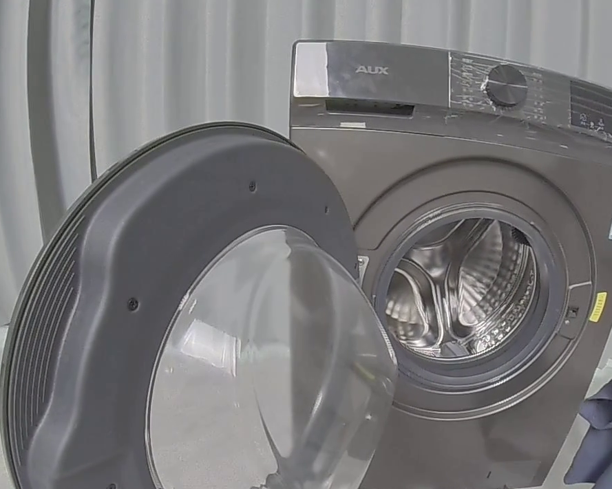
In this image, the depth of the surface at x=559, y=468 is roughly 67 centimetres.
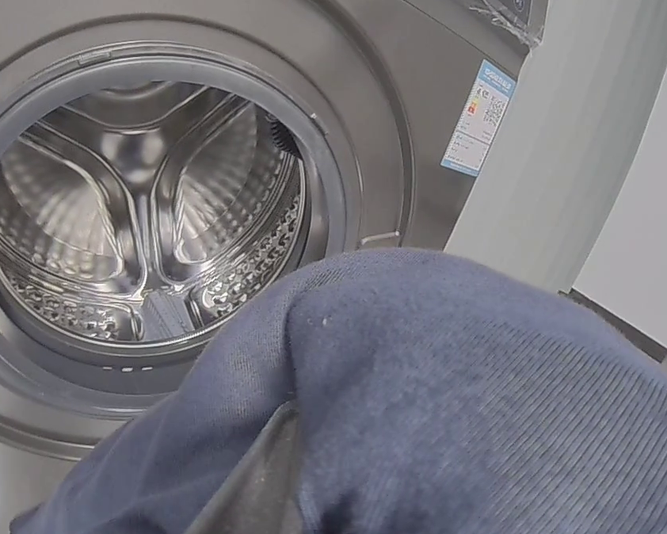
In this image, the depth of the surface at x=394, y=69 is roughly 30 centimetres.
